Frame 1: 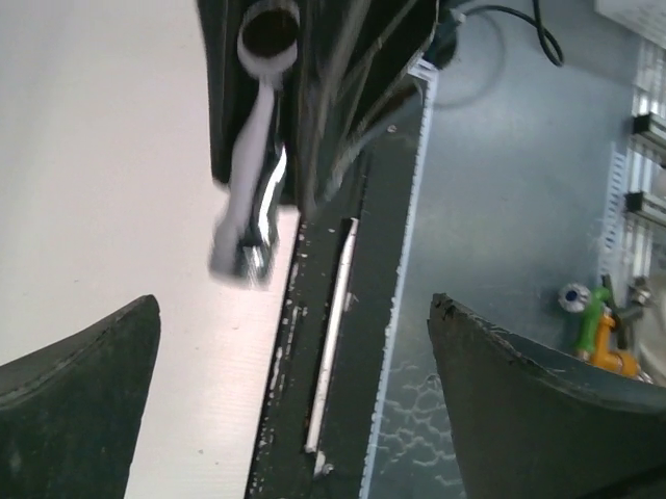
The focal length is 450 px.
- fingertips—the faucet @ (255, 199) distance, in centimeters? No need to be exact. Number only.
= 4
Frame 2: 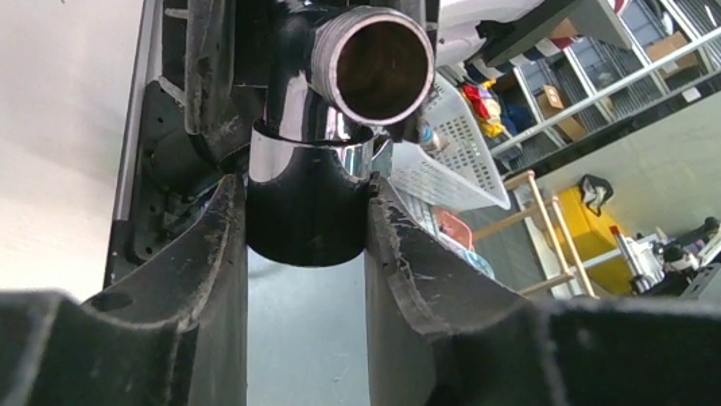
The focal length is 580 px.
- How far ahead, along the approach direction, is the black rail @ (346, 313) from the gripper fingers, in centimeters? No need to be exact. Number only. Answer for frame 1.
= 15
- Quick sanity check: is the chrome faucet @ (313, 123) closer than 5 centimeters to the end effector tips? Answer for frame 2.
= Yes
